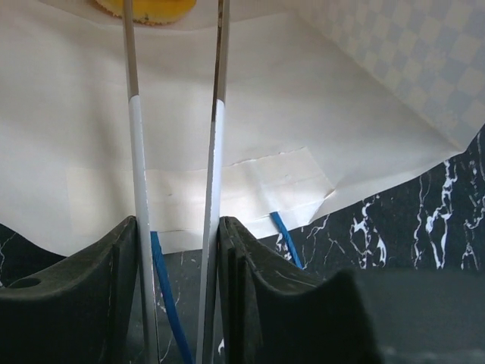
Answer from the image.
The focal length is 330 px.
Q1. Is the bread to the gripper's left or to its right? Tell me briefly.
A1. Left, no doubt.

Q2. How far is the bread beyond where the jaws currently end, along the gripper axis? No need to be exact. Tell me briefly.
A2. Roughly 19 centimeters.

